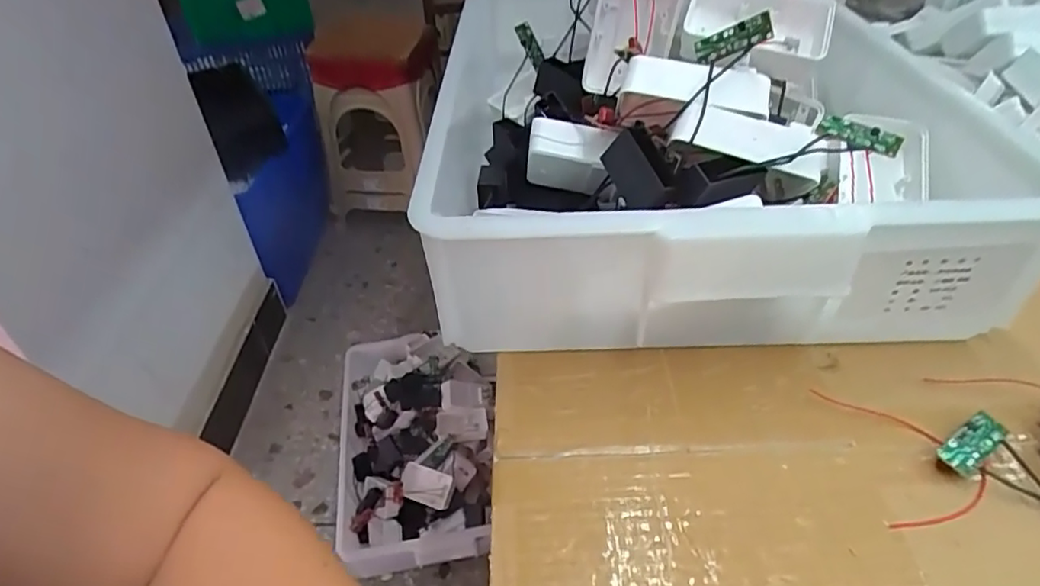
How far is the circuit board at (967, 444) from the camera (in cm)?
29.9
